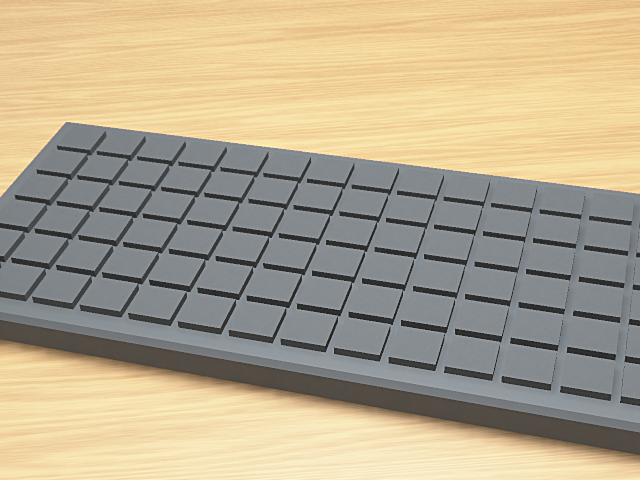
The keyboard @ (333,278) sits 413 mm from the camera.
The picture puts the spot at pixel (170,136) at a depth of 497 mm.
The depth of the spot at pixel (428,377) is 371 mm.
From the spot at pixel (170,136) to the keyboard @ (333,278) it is 125 mm.
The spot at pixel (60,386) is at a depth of 395 mm.
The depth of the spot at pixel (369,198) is 448 mm.
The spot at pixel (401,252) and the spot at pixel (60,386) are 133 mm apart.
